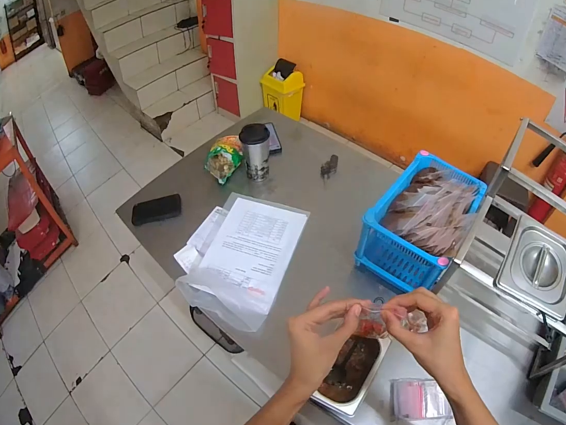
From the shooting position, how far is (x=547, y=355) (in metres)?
0.510

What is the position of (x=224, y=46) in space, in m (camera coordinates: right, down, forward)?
(-0.462, -1.156, 2.008)

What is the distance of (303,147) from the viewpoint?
3.441 ft

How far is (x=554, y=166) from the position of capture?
1.142 meters

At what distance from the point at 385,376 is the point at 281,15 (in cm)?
241.1

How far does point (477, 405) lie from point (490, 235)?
26.23 inches

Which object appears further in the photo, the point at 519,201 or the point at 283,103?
the point at 283,103

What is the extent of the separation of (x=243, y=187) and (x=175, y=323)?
920mm

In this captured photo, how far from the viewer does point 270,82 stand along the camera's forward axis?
223.5 centimetres

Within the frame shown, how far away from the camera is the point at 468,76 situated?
1366 millimetres

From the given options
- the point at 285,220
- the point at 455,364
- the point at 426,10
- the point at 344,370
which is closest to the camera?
the point at 455,364

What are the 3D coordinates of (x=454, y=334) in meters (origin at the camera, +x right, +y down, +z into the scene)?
(0.180, 0.134, 0.289)

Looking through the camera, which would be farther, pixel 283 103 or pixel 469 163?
pixel 283 103

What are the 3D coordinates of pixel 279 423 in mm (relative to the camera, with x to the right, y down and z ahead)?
(-16, 249, 320)

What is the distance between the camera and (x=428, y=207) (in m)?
0.627

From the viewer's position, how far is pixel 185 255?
0.800m

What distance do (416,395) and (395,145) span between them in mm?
1774

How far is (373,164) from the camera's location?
0.983m

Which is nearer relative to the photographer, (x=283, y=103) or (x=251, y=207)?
(x=251, y=207)

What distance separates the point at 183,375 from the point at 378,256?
1.106 metres

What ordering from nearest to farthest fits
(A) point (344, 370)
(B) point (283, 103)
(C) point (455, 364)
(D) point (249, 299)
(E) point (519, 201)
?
(C) point (455, 364)
(A) point (344, 370)
(D) point (249, 299)
(E) point (519, 201)
(B) point (283, 103)

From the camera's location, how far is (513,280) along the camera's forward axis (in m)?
0.446

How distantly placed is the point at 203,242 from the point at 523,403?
90.1cm
